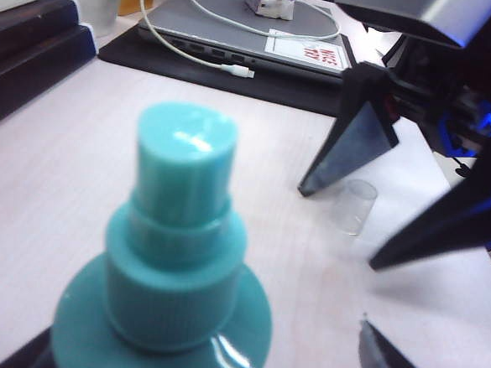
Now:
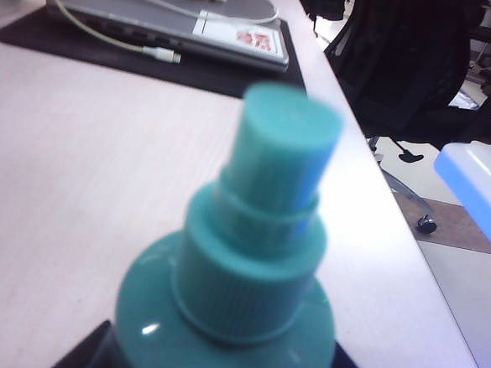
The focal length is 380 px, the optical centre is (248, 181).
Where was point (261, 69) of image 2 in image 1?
[328, 84]
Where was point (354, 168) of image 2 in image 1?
[422, 179]
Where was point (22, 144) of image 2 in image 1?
[131, 150]
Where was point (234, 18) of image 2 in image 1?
[300, 35]
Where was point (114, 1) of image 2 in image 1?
[195, 22]
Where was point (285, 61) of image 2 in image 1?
hidden
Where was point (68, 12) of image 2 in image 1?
[157, 33]
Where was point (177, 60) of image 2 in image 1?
[251, 76]
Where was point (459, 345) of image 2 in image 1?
out of view
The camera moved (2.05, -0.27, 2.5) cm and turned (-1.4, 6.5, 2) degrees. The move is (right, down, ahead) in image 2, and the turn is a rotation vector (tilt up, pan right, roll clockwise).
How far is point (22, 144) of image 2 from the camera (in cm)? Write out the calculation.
Same point in image 1: (131, 150)
Lens distortion: small
With the camera's turn undone = (131, 150) rotated by (1.4, -6.5, -2) degrees = (80, 144)
Shift in x = 80 − 22 = 58 px
Pixels from centre = 80 − 248 = -168 px
Depth = (focal length × move right − pixels from centre × move ahead) ÷ shift = (380 × 2.05 − (-168) × 2.5) ÷ 58 = (779 − (-420)) ÷ 58 = 1199 ÷ 58 = 20.7 cm
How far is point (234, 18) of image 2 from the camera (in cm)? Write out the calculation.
Same point in image 1: (300, 35)
Lens distortion: small
With the camera's turn undone = (300, 35) rotated by (1.4, -6.5, -2) degrees = (252, 25)
Shift in x = 252 − 234 = 18 px
Pixels from centre = 252 − 248 = 4 px
Depth = (focal length × move right − pixels from centre × move ahead) ÷ shift = (380 × 2.05 − 4 × 2.5) ÷ 18 = (779 − 10) ÷ 18 = 769 ÷ 18 = 42.7 cm
